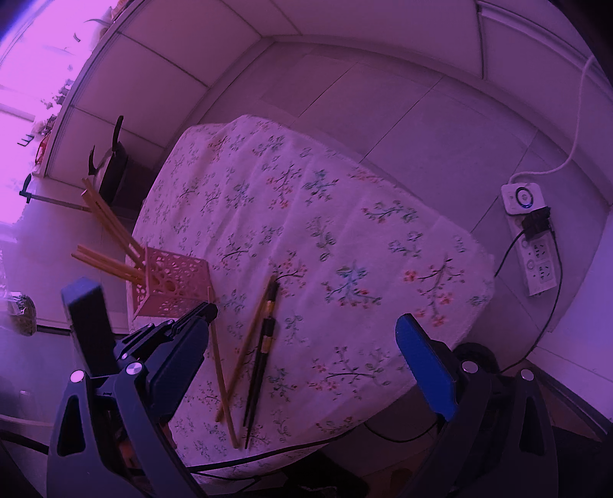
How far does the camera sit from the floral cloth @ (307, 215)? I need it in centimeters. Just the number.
24.7
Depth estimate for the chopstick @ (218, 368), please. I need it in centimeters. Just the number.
27.3
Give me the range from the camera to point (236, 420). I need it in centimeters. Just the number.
25.0
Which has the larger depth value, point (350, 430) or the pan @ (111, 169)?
pan @ (111, 169)
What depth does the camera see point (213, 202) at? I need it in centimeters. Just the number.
35.0
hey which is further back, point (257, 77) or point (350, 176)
point (257, 77)
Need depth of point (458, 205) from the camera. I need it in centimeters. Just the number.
39.0
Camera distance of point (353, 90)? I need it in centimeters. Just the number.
57.5
